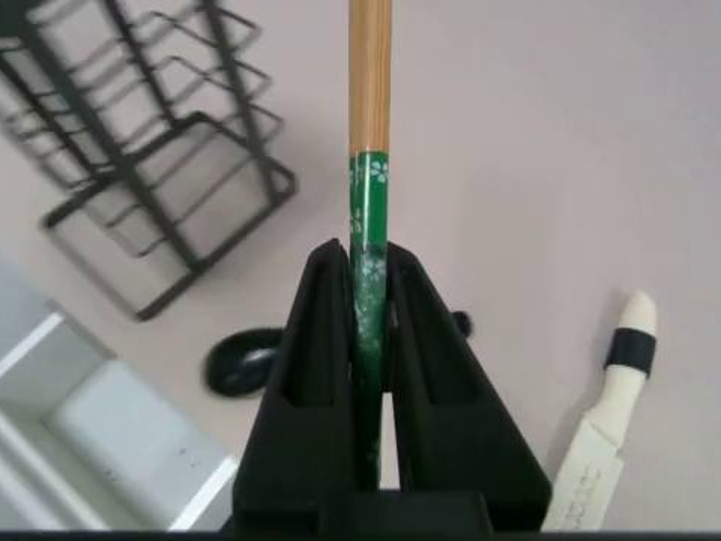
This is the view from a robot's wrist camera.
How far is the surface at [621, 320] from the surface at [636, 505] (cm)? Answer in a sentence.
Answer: Taking depth into account, the surface at [621, 320] and the surface at [636, 505] are 10.7 centimeters apart.
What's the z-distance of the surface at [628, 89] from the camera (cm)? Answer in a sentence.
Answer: The photo places the surface at [628, 89] at a depth of 44.1 centimeters.
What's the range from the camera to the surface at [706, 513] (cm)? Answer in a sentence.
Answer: As far as I can tell, the surface at [706, 513] is 26.4 centimeters from the camera.
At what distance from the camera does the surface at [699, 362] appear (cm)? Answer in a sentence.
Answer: The surface at [699, 362] has a depth from the camera of 30.7 centimeters.
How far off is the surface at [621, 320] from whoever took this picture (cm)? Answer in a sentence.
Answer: The estimated depth of the surface at [621, 320] from the camera is 31.7 centimeters.
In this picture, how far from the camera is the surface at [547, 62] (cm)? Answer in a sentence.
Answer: The photo places the surface at [547, 62] at a depth of 45.7 centimeters.
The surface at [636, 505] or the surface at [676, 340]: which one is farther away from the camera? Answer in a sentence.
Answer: Of the surface at [636, 505] and the surface at [676, 340], the one sitting further away is the surface at [676, 340].
